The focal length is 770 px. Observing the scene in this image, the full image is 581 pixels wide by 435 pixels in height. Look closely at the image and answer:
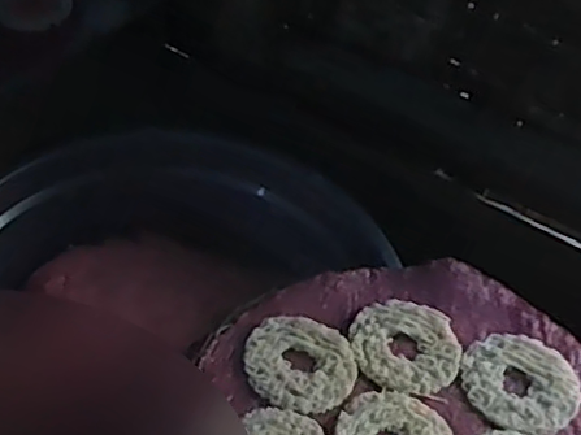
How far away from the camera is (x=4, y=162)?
0.757 metres

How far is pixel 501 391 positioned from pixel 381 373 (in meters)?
0.087

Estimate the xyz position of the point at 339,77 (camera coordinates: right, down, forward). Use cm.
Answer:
(5.9, -17.6, 98.9)

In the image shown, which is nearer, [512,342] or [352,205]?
[512,342]

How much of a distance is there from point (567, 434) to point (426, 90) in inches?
18.91

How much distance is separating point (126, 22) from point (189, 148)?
0.162 m

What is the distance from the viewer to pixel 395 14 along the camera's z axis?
0.927 meters

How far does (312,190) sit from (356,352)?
0.202 m

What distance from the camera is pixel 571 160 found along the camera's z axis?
89.5 centimetres

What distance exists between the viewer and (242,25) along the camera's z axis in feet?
3.044

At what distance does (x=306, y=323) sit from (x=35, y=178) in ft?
1.005

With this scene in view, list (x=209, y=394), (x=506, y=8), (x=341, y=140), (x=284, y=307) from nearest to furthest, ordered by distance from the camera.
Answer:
(x=209, y=394) → (x=284, y=307) → (x=506, y=8) → (x=341, y=140)

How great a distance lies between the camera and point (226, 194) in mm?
789

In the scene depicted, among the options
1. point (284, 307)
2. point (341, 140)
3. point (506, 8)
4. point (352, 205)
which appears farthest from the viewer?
point (341, 140)

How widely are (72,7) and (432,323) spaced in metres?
0.460

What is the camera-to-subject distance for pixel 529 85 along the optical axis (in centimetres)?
87.3

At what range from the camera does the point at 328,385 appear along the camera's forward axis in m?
0.574

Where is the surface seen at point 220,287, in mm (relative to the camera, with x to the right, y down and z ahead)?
(-74, 73, 798)

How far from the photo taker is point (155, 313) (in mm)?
797

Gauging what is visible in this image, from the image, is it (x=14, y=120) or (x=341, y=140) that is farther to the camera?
(x=341, y=140)

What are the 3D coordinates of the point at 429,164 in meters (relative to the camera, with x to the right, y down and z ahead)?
(0.170, -0.066, 1.000)

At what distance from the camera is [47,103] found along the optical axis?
76.7 centimetres

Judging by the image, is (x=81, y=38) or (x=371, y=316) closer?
(x=371, y=316)
